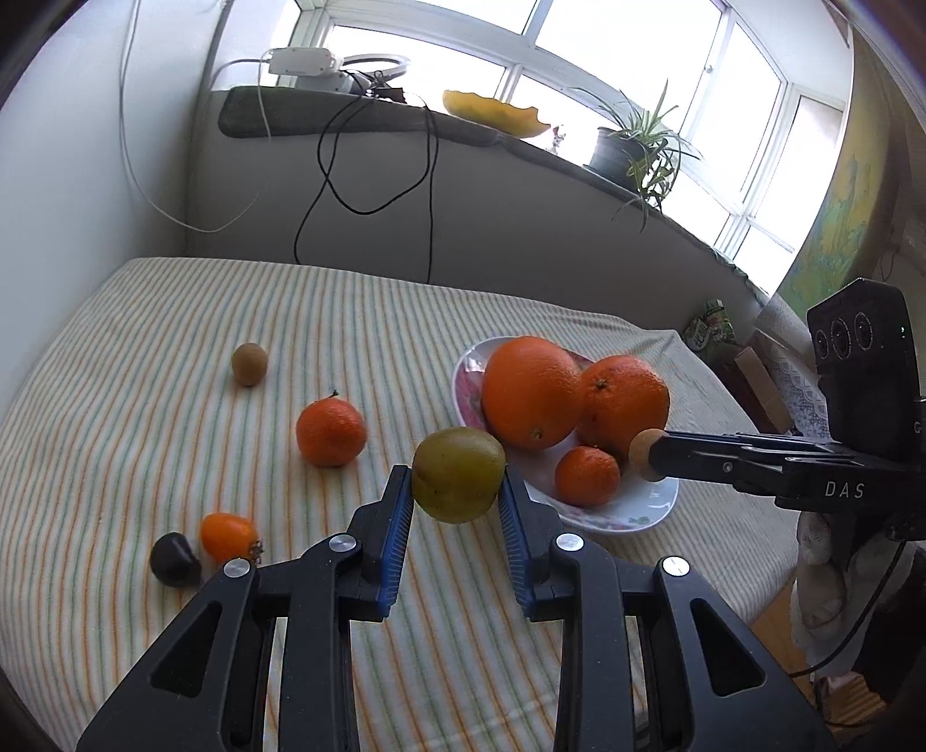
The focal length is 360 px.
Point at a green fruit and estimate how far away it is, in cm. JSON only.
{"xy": [458, 465], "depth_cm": 10.3}
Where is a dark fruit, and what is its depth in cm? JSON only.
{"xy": [178, 560], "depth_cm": 9.3}
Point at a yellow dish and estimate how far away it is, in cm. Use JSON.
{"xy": [484, 110], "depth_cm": 43.9}
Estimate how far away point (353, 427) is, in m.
0.17
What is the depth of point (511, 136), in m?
0.44
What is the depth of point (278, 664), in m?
0.09
